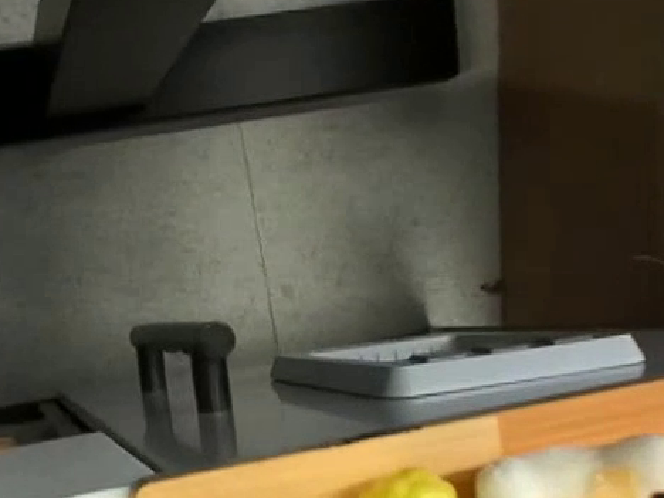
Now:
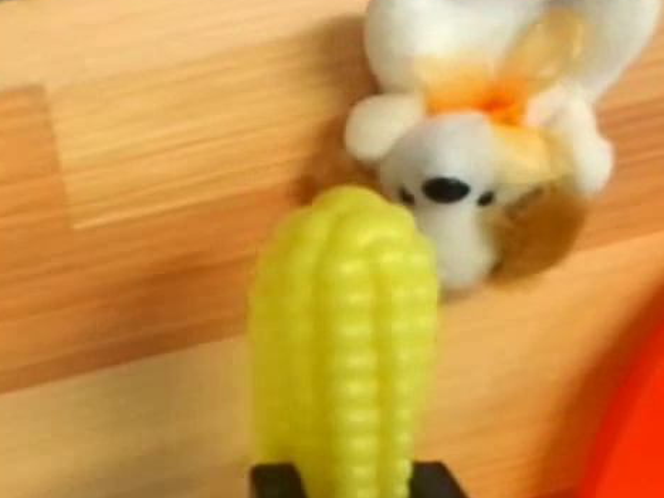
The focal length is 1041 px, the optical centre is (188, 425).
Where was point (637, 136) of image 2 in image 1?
out of view
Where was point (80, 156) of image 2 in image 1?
out of view
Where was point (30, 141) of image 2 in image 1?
out of view
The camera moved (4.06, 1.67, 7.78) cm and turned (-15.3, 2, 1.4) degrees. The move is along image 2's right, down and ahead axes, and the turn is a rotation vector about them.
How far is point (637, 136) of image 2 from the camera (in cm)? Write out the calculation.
Same point in image 1: out of view, so can't triangulate
Depth ≈ 23.4 cm
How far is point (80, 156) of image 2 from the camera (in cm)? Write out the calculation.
Same point in image 1: out of view, so can't triangulate
Depth ≈ 21.0 cm
